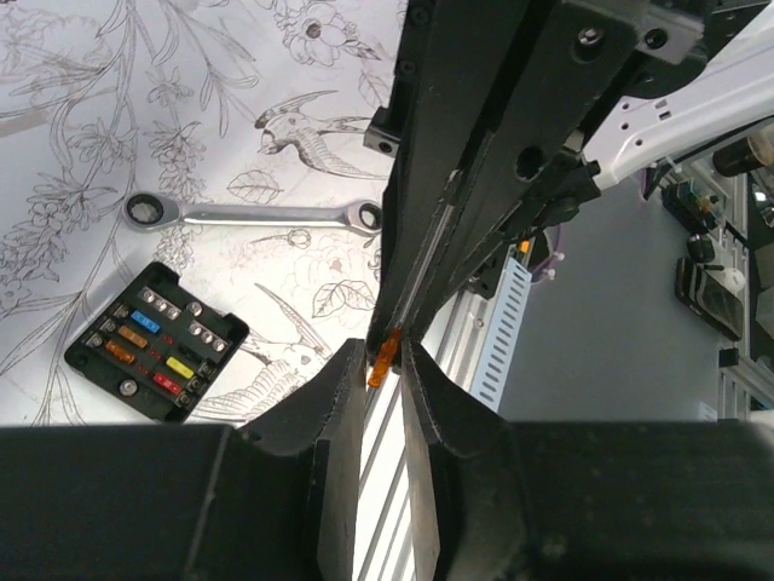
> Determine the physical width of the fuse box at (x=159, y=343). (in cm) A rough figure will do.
Around 9 cm across.
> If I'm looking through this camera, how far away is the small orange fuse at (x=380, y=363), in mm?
Maybe 155 mm.
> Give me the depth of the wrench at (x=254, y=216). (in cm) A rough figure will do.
About 41 cm from the camera.
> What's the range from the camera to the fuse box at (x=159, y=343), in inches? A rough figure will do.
That's 13 in.
